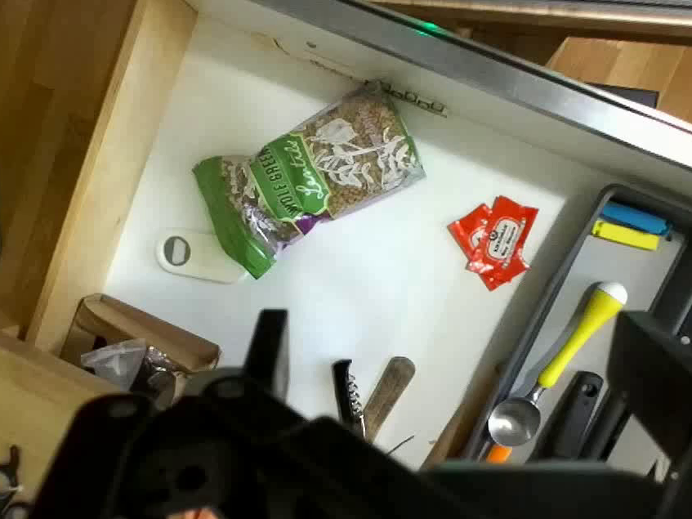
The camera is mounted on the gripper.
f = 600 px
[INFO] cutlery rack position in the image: 541,318
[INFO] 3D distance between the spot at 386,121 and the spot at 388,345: 227 mm
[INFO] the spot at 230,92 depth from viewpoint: 605 mm
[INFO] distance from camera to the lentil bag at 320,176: 553 mm
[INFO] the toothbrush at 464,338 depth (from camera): Toothbrush not visible
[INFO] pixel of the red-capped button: Not in this picture
